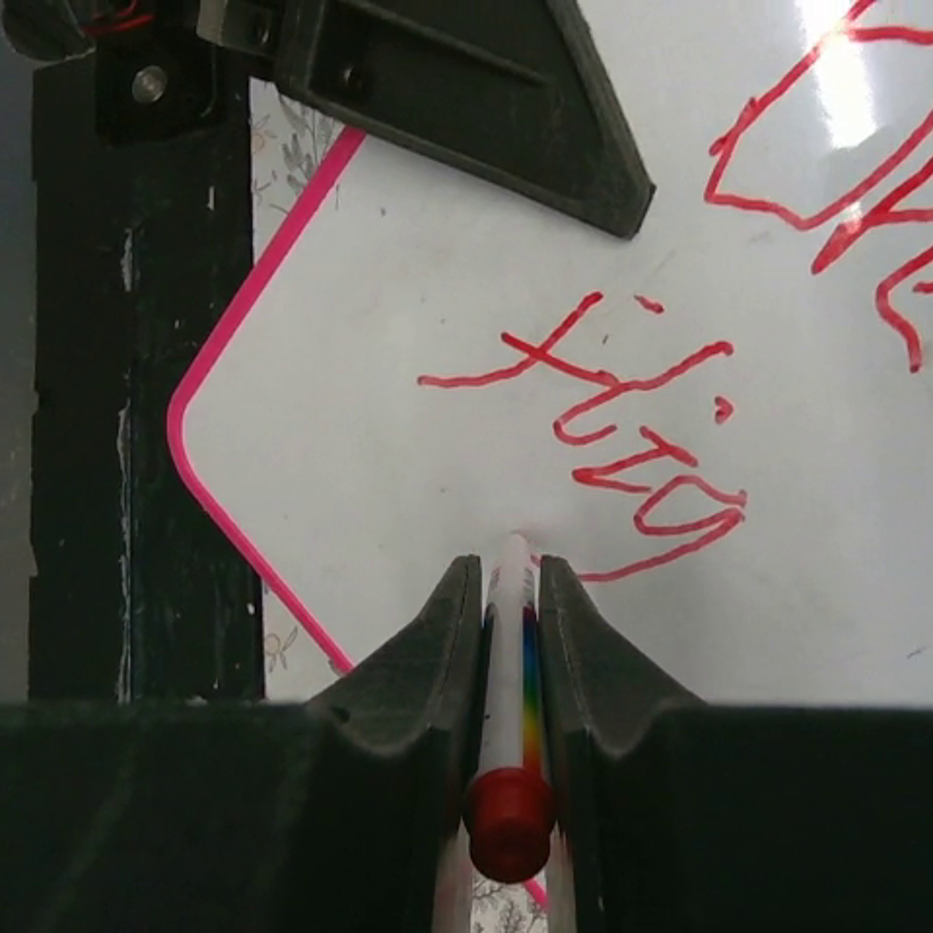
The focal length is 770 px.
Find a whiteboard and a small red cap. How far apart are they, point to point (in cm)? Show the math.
Whiteboard: pixel (821, 422), depth ≈ 16.6 cm
Small red cap: pixel (510, 805), depth ≈ 8.1 cm
Difference across the image ≈ 8.1 cm
Depth difference = 16.6 − 8.1 = 8.5 cm
Total distance = √(difference across the image² + depth difference²) = √(8.1² + 8.5²) = 11.7 cm
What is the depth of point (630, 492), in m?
0.189
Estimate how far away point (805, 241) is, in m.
0.157
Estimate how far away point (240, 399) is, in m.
0.231
